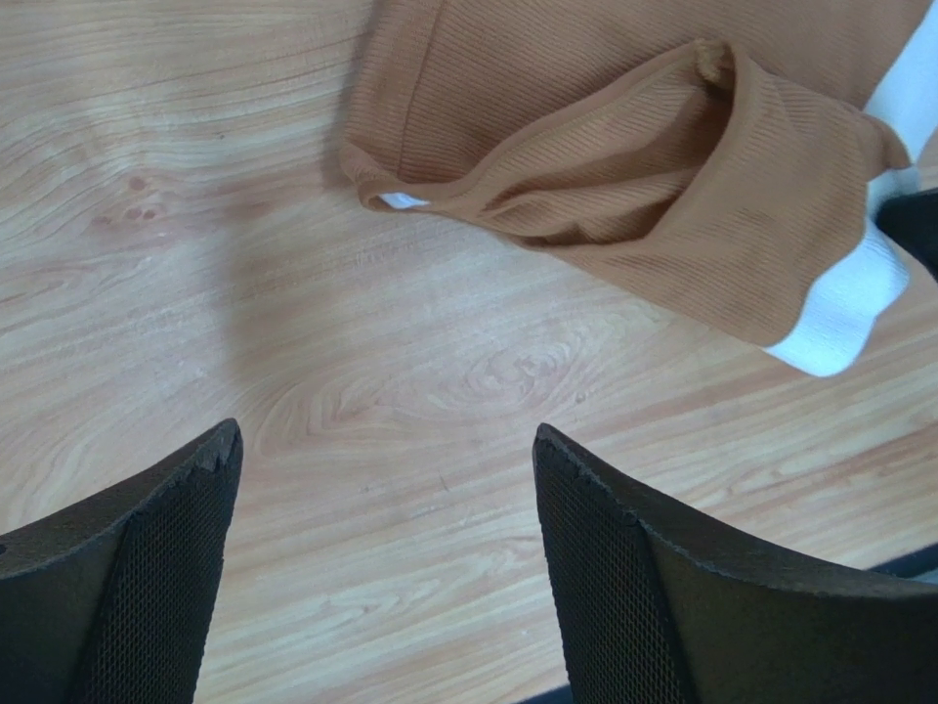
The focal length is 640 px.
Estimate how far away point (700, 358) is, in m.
0.280
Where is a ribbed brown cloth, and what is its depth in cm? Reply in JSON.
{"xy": [642, 133], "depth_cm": 24.2}
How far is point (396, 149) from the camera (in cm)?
23.6
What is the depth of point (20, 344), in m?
0.232
